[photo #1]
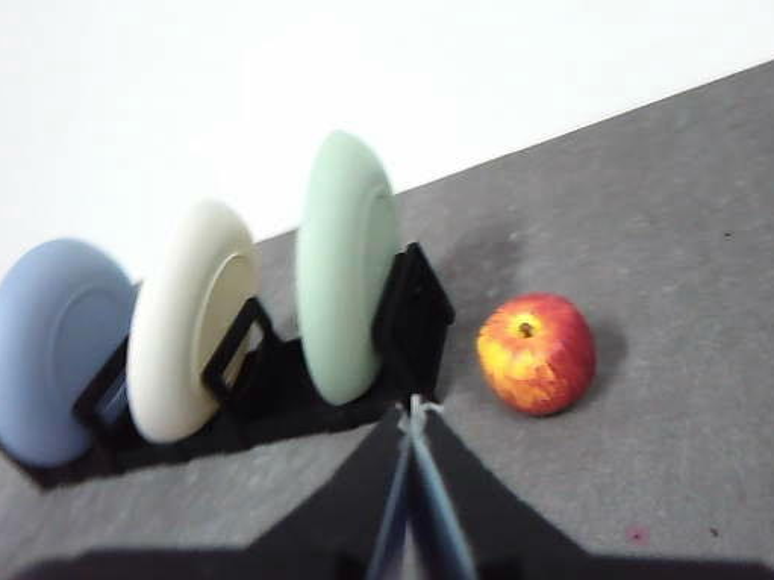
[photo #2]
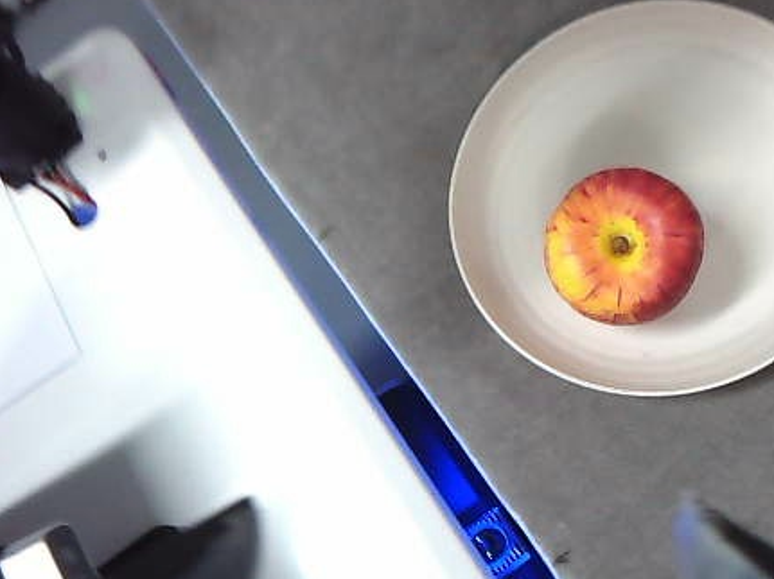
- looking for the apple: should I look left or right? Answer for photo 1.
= right
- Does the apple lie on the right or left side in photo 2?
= right
